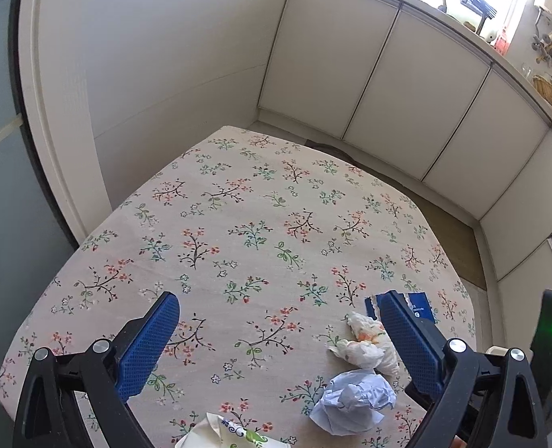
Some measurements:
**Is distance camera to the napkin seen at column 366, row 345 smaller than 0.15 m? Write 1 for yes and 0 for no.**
0

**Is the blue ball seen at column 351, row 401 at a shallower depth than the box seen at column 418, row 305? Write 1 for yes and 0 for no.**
1

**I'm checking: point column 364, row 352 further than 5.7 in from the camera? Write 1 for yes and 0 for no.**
1

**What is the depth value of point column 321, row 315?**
It's roughly 278 mm from the lens.

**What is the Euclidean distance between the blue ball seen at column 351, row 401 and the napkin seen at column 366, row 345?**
I get 73 mm.

